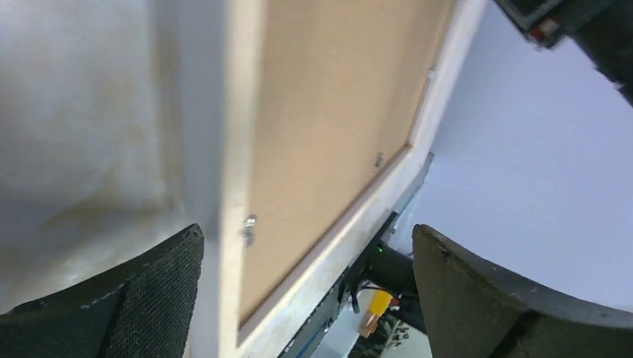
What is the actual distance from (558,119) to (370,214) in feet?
1.35

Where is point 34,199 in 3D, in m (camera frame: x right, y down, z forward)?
(-0.071, 0.005, 0.095)

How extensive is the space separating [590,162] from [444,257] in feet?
2.35

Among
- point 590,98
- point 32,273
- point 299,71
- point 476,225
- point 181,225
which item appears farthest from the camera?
point 476,225

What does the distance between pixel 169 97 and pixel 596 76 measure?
27.98 inches

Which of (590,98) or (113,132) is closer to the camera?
(113,132)

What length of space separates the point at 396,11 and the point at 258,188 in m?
0.16

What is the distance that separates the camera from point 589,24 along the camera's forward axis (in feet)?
0.97

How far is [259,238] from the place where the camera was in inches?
8.48

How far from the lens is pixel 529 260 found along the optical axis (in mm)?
819

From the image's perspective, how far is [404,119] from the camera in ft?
1.36

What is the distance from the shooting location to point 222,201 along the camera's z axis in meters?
0.14

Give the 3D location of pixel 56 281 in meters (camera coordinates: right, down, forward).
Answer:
(-0.077, 0.030, 0.112)

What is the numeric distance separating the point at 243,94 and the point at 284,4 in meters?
0.05

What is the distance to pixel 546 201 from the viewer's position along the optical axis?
746 millimetres

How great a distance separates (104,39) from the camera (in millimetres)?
94

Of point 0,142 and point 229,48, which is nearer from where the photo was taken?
point 0,142

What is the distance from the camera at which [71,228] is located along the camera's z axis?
0.358 feet

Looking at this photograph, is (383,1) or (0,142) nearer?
(0,142)

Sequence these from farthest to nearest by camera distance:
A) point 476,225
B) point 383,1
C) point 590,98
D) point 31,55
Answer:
1. point 476,225
2. point 590,98
3. point 383,1
4. point 31,55

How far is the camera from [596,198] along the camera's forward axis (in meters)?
0.70

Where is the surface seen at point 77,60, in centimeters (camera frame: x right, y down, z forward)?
(-5.6, -2.8, 9.0)

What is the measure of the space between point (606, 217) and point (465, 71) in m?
0.36
